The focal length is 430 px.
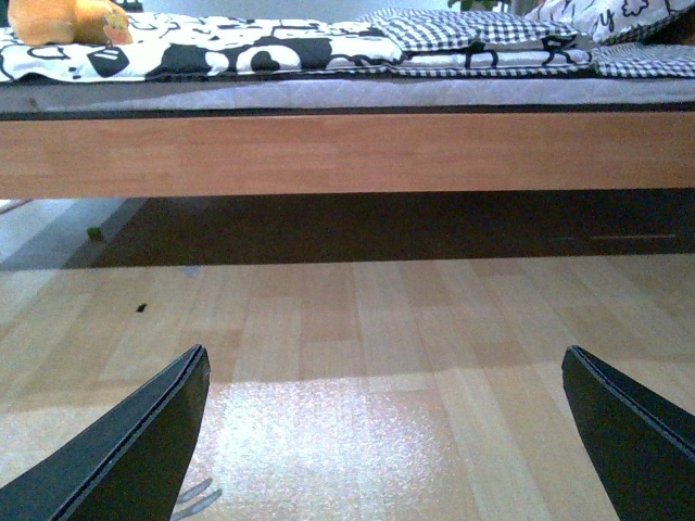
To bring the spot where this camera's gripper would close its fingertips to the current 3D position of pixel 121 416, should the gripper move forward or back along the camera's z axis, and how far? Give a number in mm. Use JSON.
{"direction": "back", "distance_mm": 25}

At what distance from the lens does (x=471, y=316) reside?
0.973m

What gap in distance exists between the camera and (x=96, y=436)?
71mm

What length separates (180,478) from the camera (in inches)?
3.46

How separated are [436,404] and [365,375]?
0.472 feet

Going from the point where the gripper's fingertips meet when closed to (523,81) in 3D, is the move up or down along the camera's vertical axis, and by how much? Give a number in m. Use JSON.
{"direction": "up", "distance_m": 0.412}

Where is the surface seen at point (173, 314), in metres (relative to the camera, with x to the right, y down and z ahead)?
(-0.394, 0.111, 0.975)

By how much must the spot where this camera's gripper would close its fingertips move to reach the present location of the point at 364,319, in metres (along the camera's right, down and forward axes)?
(0.030, 0.100, 0.868)

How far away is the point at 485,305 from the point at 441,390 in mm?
292

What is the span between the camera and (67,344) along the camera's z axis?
2.911 feet

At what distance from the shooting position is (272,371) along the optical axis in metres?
0.837

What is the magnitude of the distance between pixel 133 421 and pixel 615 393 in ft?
0.293

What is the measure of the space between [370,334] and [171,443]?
0.857m

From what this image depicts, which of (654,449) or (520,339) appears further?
(520,339)

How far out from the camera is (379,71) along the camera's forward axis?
34.98 inches

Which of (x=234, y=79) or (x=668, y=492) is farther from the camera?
(x=234, y=79)

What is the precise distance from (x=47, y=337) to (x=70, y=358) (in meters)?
0.103

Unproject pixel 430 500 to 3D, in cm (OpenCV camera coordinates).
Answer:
(11.7, 33.3, 60.4)

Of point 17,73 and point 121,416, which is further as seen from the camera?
point 17,73

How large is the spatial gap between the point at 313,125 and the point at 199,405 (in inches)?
33.02

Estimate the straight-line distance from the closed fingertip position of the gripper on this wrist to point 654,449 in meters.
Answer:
0.053

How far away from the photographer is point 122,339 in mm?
905

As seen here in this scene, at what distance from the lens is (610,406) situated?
0.084 meters

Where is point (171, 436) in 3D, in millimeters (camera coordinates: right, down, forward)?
(-34, 33, 83)

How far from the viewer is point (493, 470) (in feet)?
2.104
